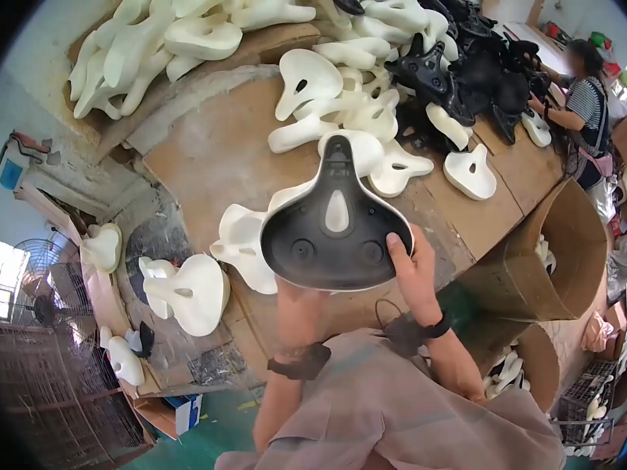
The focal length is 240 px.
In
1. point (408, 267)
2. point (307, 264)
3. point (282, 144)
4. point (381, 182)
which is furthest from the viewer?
point (381, 182)

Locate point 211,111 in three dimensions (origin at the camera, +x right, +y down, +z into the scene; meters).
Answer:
(-0.338, -0.399, 0.661)

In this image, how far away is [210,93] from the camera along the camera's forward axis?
61.0 centimetres

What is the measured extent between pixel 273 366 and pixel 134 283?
30.90 inches

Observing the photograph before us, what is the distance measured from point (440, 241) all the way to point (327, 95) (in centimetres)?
61.6

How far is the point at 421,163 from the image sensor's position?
0.77 metres

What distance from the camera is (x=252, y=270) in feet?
2.10

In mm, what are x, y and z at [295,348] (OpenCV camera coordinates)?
(-29, 170, 334)

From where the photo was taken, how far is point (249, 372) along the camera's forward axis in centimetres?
70.7

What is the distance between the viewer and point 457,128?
26.27 inches

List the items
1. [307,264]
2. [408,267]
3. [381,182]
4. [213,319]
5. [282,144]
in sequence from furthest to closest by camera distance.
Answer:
[381,182] > [282,144] > [213,319] > [307,264] > [408,267]

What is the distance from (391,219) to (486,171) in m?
0.71

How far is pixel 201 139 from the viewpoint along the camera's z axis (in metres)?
0.71

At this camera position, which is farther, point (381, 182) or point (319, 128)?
point (381, 182)

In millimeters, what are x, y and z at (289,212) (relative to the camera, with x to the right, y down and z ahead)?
(-36, -33, 355)

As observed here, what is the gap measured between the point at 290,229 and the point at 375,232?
127 mm

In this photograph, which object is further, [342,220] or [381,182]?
[381,182]

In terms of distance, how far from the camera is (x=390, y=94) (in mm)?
757

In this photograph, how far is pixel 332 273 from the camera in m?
0.35

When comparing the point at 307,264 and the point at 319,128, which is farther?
the point at 319,128

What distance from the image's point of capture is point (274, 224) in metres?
0.35

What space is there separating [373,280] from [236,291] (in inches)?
20.99

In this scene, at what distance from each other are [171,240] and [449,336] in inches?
35.76
